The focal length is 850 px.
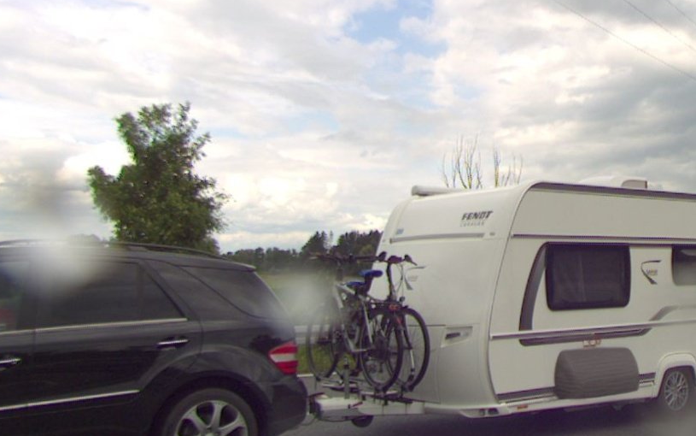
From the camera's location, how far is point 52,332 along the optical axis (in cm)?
600

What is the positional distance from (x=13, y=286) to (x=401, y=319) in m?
3.49

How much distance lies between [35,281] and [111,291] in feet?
1.61

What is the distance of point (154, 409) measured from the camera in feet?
20.6

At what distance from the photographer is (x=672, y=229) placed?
8.88 metres

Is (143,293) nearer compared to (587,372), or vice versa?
(143,293)

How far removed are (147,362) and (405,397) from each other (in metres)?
2.81

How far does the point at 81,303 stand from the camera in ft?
21.7

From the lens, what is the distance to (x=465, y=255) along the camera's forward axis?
28.3 feet

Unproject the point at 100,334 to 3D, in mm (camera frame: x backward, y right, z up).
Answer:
(-6151, -1639, -774)

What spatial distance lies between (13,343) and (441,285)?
13.8ft

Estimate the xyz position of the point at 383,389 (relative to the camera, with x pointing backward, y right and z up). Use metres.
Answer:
(-8.33, 0.36, -1.61)

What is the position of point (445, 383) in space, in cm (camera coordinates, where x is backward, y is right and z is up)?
(-800, 93, -151)

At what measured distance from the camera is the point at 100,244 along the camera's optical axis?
6358 millimetres

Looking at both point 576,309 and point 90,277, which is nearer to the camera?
point 90,277

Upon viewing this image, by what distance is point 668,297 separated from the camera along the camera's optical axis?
8795mm

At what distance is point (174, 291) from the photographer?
6.67m

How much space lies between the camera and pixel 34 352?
595 cm

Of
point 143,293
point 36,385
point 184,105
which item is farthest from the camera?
point 184,105

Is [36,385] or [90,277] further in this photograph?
[90,277]

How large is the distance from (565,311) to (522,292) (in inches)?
19.9

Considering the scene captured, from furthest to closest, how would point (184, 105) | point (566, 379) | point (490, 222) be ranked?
1. point (184, 105)
2. point (490, 222)
3. point (566, 379)

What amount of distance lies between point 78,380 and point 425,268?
162 inches
